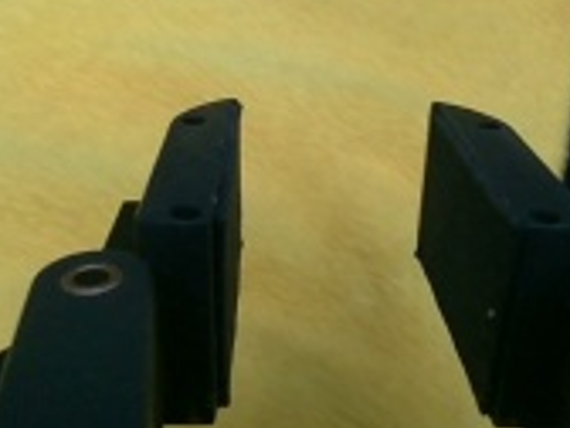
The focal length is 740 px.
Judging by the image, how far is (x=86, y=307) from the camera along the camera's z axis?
6.7 cm

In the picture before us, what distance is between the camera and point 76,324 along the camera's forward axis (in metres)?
0.06

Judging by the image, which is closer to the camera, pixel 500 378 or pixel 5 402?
pixel 5 402

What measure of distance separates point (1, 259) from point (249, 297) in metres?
0.05

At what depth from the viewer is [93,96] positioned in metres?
0.16

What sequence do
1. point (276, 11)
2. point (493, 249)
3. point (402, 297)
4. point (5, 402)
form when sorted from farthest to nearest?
point (276, 11) > point (402, 297) > point (493, 249) > point (5, 402)

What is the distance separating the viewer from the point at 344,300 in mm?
142

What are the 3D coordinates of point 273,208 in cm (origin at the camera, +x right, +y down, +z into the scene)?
(-0.2, -0.1, 15.1)

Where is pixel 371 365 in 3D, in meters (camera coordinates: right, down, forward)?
(0.015, 0.027, 0.136)

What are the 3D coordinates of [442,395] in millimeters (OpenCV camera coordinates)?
(28, 32, 134)

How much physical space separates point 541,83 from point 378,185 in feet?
0.17

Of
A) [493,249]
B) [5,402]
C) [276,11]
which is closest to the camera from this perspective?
[5,402]

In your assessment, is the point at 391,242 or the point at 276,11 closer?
the point at 391,242

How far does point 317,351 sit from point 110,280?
7.1 centimetres

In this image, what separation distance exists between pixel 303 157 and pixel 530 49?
0.07m

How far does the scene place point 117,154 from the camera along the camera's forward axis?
154 mm

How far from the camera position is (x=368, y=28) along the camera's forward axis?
0.18 metres

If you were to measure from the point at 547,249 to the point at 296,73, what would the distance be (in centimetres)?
10.5

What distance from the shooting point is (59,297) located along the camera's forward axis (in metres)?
0.07

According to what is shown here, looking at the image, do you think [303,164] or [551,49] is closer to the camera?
[303,164]

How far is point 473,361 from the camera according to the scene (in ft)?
0.28

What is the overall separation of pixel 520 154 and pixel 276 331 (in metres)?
0.07

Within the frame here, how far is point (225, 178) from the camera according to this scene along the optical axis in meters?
0.09
